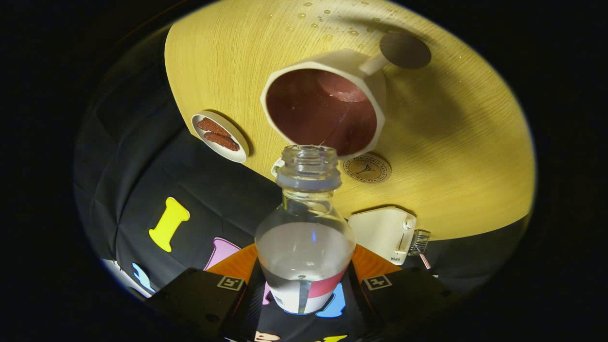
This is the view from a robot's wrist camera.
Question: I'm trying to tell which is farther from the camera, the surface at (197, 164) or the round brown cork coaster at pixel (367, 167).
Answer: the surface at (197, 164)

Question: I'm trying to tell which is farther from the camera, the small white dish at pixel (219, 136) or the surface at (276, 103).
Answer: the small white dish at pixel (219, 136)

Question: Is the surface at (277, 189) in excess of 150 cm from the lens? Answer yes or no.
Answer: no

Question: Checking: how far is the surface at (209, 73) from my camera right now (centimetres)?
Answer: roughly 20.6 cm

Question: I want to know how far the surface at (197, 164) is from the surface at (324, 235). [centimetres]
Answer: roughly 77.3 cm

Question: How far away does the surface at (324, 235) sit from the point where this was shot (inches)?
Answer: roughly 3.2 in

